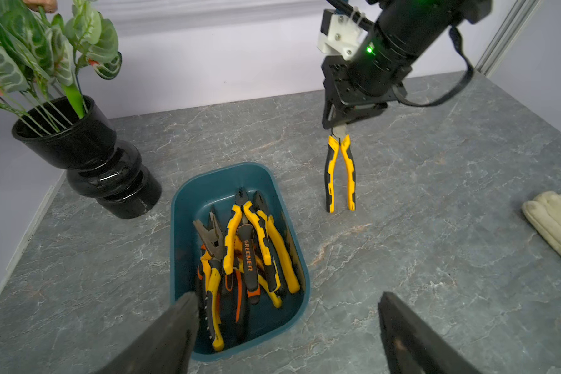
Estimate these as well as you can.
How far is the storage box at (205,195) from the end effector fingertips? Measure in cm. I estimate 32.0 cm.
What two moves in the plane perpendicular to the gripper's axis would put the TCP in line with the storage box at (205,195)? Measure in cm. Move 14.1 cm left and 10.1 cm down.
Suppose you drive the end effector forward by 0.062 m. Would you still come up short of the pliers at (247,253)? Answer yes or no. Yes.
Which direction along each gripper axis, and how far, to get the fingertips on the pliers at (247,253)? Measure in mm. Move the gripper 49 mm left, 114 mm down and 148 mm forward.
